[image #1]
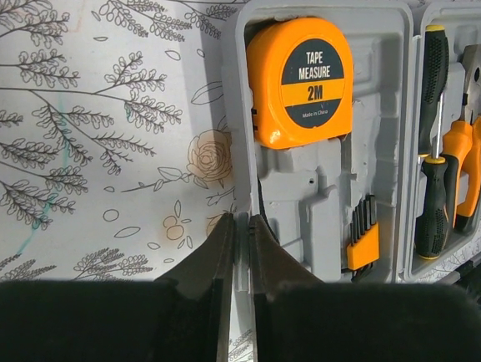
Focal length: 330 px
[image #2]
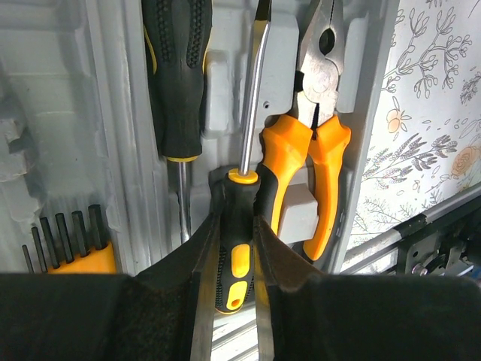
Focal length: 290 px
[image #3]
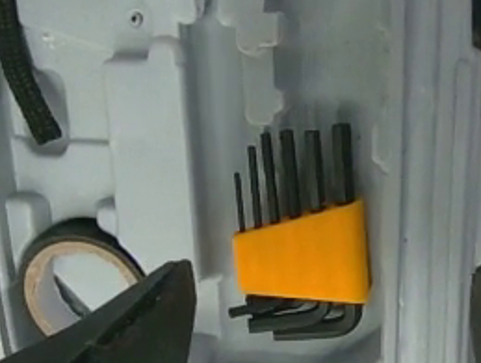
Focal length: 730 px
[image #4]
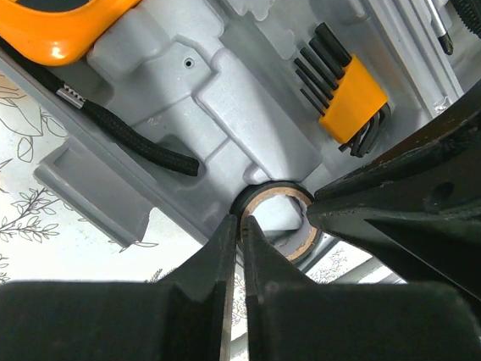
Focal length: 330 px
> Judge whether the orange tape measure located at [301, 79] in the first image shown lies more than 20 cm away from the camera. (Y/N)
N
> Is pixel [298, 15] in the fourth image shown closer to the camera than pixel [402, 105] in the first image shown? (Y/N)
Y
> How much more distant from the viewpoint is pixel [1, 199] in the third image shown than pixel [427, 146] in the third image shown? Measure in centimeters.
5.3
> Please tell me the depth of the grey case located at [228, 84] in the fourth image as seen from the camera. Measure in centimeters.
13.1
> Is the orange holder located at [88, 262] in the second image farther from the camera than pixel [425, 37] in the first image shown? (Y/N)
N
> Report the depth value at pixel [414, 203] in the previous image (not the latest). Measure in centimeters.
17.3
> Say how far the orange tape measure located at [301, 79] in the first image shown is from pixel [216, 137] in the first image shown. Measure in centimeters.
4.9
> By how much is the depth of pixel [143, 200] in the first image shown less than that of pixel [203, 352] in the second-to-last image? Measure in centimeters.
7.0
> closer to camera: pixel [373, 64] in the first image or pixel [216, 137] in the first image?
pixel [216, 137] in the first image
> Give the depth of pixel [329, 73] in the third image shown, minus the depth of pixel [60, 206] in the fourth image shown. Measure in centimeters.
4.3
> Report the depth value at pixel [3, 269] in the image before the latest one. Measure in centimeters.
22.4
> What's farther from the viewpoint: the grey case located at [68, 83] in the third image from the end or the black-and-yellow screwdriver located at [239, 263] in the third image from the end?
black-and-yellow screwdriver
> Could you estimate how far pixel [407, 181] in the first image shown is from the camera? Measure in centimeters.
21.6
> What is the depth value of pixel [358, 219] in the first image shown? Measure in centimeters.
21.6
